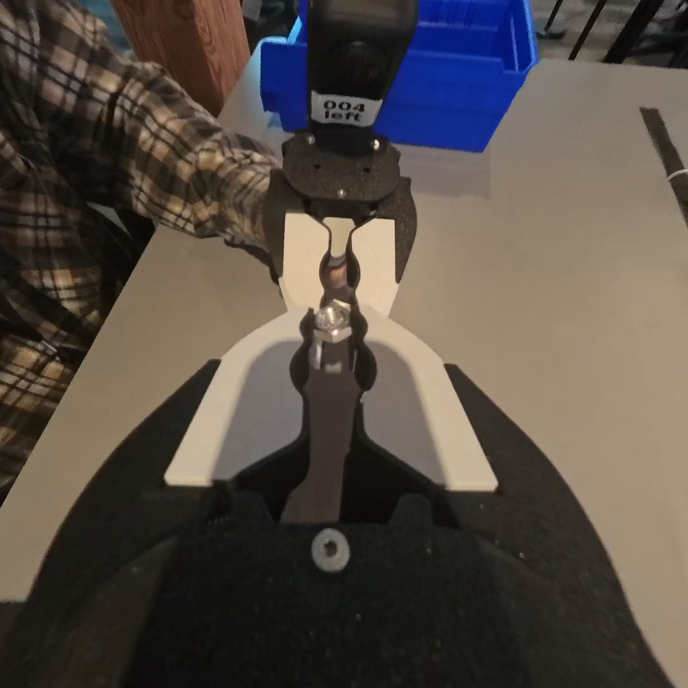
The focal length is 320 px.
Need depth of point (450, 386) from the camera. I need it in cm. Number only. 8.8
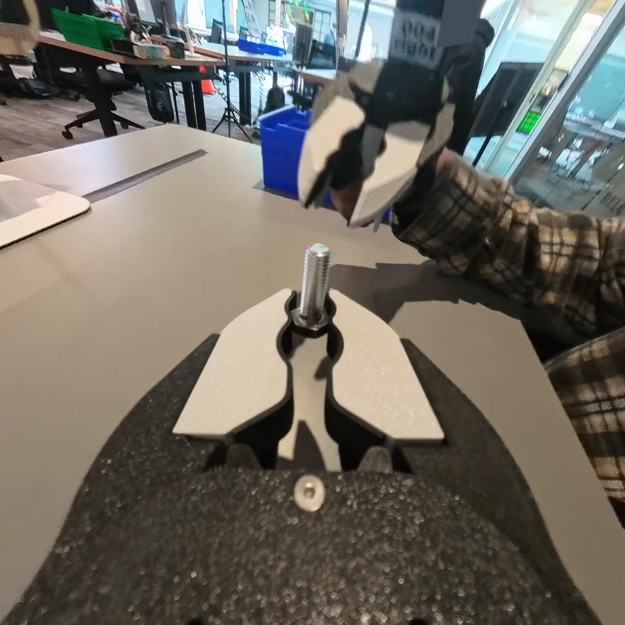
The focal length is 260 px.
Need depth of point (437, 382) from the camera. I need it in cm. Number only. 7.8
